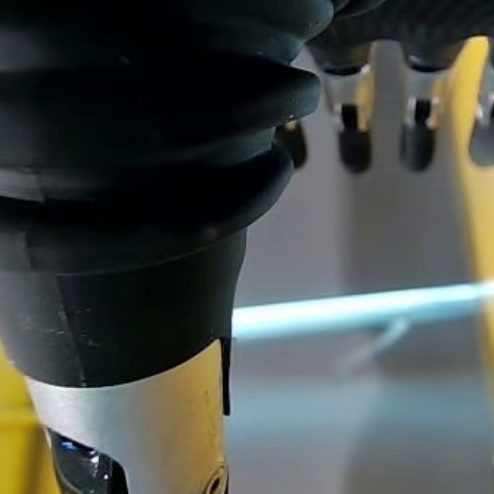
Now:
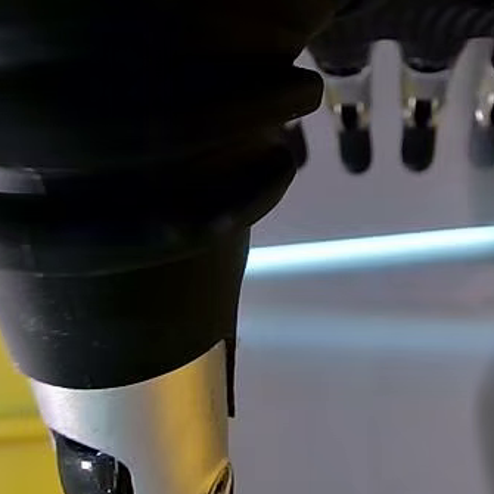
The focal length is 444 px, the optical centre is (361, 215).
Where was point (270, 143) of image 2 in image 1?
on the gripper
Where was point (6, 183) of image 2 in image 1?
on the gripper
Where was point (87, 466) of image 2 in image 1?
on the gripper
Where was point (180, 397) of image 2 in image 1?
on the gripper
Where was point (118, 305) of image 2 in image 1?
on the gripper
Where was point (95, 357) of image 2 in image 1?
on the gripper
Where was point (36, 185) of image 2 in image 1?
on the gripper
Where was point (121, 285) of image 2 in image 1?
on the gripper
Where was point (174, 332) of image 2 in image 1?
on the gripper
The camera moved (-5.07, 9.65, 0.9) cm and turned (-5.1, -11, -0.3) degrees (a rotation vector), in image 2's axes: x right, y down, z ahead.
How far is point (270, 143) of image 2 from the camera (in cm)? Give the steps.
Match in image 1: it moves with the camera, so can't triangulate
Depth by eye ≈ 7.2 cm
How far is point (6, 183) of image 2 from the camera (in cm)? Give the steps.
Match in image 1: it moves with the camera, so can't triangulate
Depth by eye ≈ 5.5 cm
